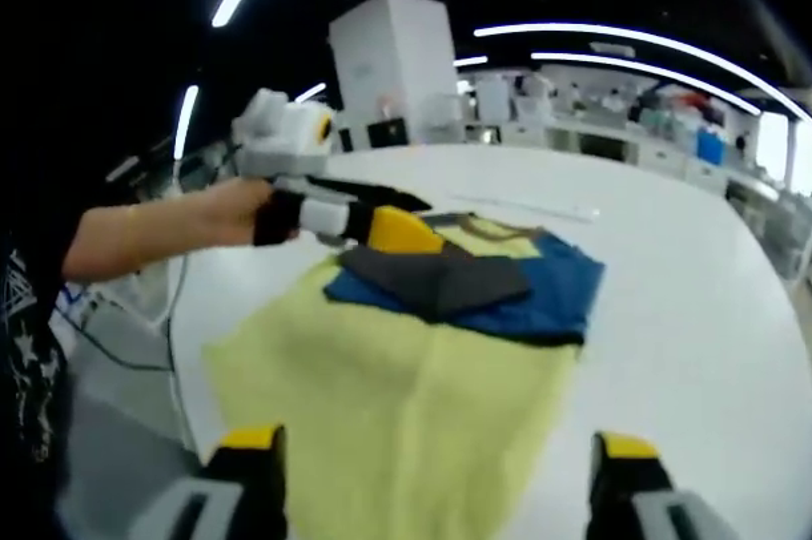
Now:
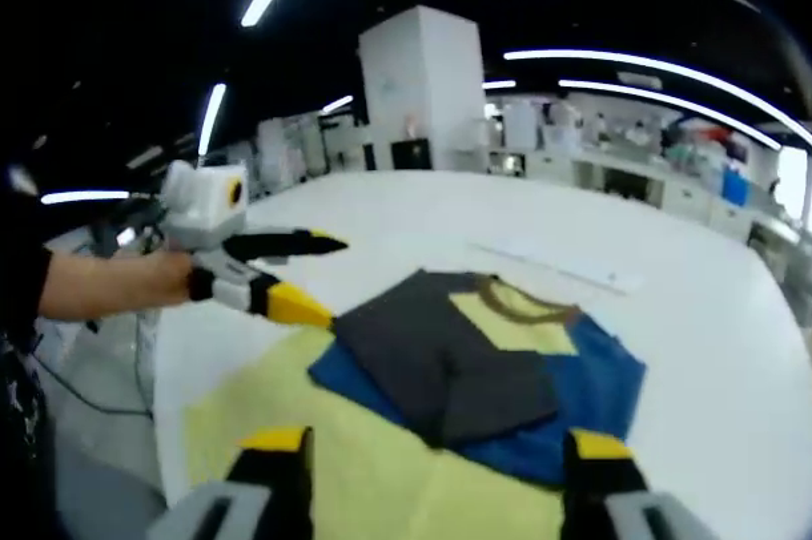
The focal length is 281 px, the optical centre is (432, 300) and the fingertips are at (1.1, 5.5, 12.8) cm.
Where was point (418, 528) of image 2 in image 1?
[424, 383]
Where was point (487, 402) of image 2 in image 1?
[471, 288]
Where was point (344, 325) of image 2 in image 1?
[348, 256]
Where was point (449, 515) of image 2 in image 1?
[449, 368]
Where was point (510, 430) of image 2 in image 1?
[493, 304]
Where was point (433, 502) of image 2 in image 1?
[434, 361]
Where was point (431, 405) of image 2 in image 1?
[426, 294]
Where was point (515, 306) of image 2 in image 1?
[489, 230]
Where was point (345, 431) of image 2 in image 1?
[355, 327]
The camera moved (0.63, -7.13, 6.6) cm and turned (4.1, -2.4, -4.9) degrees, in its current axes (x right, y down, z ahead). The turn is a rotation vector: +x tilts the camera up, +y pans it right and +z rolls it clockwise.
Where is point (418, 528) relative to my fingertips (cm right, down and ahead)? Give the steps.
In image 1: (424, 383)
Lens distortion: too large to triangulate
Depth ≈ 13.9 cm
Right of the camera ≈ -0.9 cm
Down from the camera ≈ 15.0 cm
From the fingertips = (right, down, depth) − fingertips = (-0.9, 15.0, 13.9) − (1.1, 5.5, 12.8) = (-2.0, 9.5, 1.1) cm
Between the fingers? no
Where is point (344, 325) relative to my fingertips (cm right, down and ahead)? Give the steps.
In image 1: (348, 256)
Lens distortion: small
With the camera's turn undone = (348, 256) rotated by (-4.1, 2.4, 4.9) degrees = (364, 270)
Disparity in y = 270 − 325 = -55 px
Pixels from centre = 270 − 300 = -30 px
Depth = (focal length × move down − pixels from centre × move ahead) / disparity = (281 × (-7.13) − (-30) × 6.6) / (-55) = (-2003.53 − (-198)) / (-55) = -1805.53 / (-55) = 32.8 cm
Right of the camera ≈ -10.7 cm
Down from the camera ≈ 3.0 cm
From the fingertips = (right, down, depth) − fingertips = (-10.7, 3.0, 32.8) − (1.1, 5.5, 12.8) = (-11.8, -2.5, 20.0) cm
Between the fingers? no
